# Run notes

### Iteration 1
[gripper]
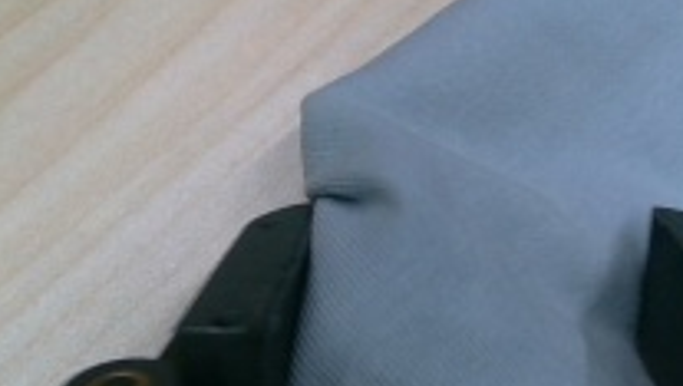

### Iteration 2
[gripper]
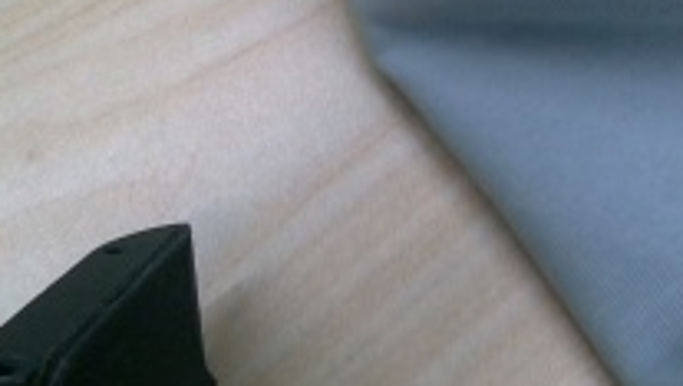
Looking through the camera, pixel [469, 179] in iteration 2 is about 10.4 centimetres away.
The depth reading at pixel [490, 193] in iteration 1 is 9.8 centimetres.
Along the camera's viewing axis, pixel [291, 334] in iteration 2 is 10.3 centimetres out.
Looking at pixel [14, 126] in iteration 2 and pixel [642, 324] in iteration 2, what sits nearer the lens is pixel [642, 324] in iteration 2.
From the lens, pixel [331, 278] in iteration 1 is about 8.8 centimetres away.
